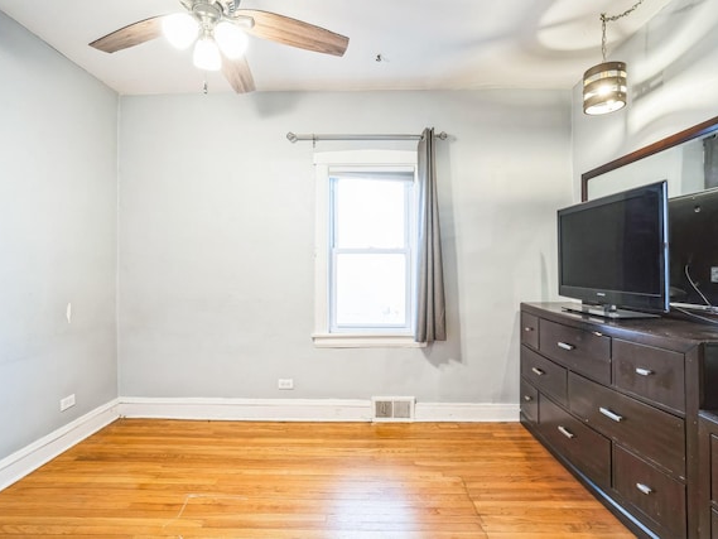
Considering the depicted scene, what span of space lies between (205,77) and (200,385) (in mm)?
2480

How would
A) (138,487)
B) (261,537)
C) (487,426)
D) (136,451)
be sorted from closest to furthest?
1. (261,537)
2. (138,487)
3. (136,451)
4. (487,426)

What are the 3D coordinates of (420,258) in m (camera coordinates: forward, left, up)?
(2.70, -0.48, 0.09)

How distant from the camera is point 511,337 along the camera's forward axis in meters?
2.86

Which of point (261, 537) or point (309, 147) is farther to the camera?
point (309, 147)

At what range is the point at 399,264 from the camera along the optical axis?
2.94 meters

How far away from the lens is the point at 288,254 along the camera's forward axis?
2833 mm

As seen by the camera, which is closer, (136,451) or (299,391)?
(136,451)

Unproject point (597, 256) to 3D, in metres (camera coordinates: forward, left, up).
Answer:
(2.11, -1.44, 0.08)

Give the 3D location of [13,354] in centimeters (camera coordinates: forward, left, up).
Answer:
(197, 207, -51)

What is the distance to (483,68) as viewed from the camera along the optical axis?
2574 millimetres

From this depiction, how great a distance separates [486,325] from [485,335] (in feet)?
0.28

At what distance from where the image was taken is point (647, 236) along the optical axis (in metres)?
1.75

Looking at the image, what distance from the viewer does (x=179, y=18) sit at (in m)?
1.45

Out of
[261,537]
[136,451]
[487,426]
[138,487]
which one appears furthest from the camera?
[487,426]

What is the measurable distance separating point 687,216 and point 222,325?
3.12 m

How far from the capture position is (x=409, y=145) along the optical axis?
112 inches

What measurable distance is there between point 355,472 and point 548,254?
2227 millimetres

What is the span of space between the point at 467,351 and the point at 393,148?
180cm

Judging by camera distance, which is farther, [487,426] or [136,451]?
[487,426]

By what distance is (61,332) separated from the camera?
2.30 metres

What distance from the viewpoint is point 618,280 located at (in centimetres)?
194

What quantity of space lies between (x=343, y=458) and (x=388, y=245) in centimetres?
165
